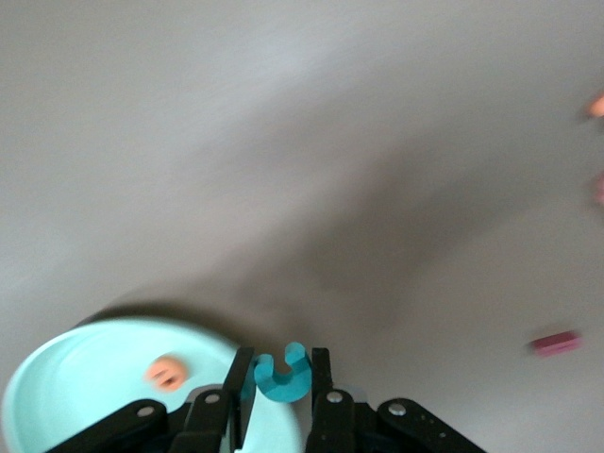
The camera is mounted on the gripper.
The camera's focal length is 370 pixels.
Prompt: Is it more than 140mm from the camera to the green plate at pixel (85, 373)?
Response: yes

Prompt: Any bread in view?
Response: no

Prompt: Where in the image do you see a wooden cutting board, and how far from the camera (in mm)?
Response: not in this picture

Prompt: the spot at (349, 78) further than 300mm from cam
Response: no

